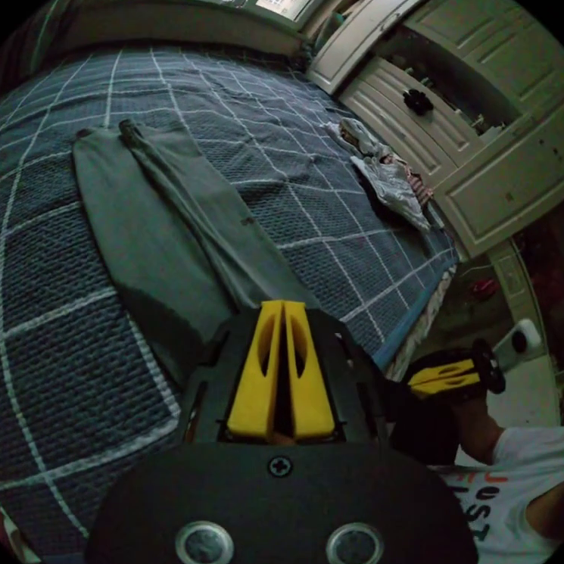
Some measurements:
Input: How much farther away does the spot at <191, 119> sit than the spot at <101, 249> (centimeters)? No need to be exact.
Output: 25 cm.
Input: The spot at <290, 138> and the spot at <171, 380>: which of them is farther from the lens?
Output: The spot at <290, 138>.
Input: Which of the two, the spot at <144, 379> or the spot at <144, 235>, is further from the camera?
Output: The spot at <144, 235>.
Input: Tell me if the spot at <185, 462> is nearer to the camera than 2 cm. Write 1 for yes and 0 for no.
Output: 0
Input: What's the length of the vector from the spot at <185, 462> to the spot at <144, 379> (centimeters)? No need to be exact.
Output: 22 cm.
